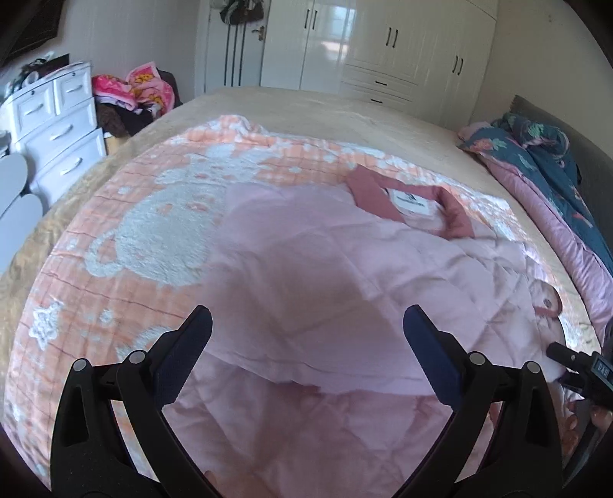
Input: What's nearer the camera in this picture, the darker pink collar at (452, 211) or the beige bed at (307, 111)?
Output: Looks like the darker pink collar.
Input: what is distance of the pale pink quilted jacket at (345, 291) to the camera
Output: It's about 16.8 cm away.
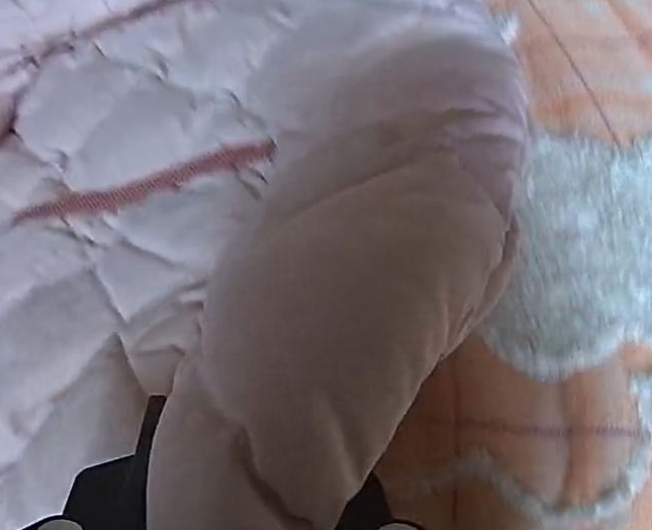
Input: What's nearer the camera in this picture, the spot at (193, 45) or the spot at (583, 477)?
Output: Looks like the spot at (583, 477).
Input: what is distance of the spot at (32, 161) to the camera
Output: It's about 29.0 cm away.
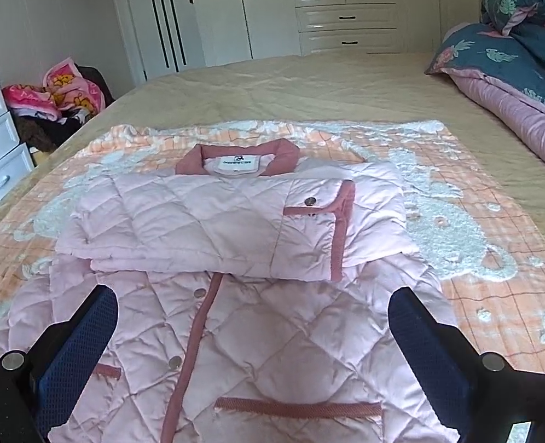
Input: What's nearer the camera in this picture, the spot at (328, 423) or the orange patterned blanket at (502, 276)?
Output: Looks like the spot at (328, 423).
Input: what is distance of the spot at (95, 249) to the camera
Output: It's about 41.6 cm away.
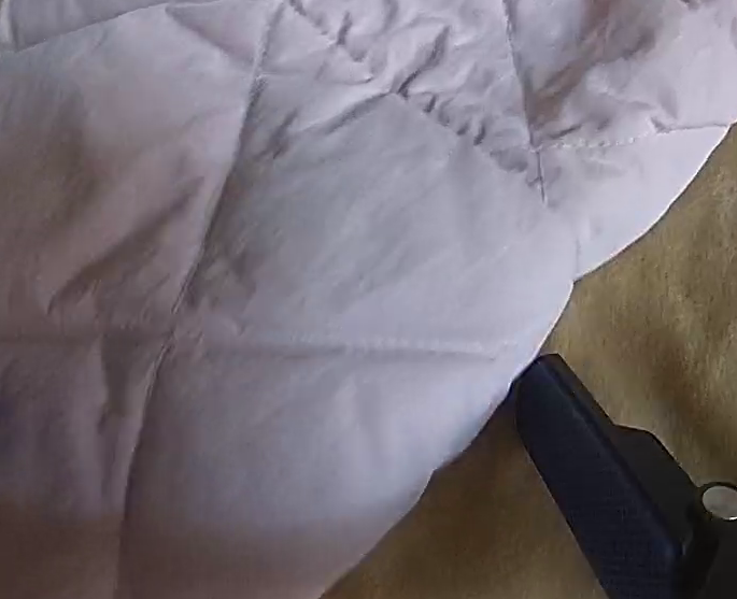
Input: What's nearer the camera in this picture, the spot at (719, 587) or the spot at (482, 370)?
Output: Looks like the spot at (719, 587).
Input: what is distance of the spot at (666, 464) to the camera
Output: It's about 8.0 cm away.
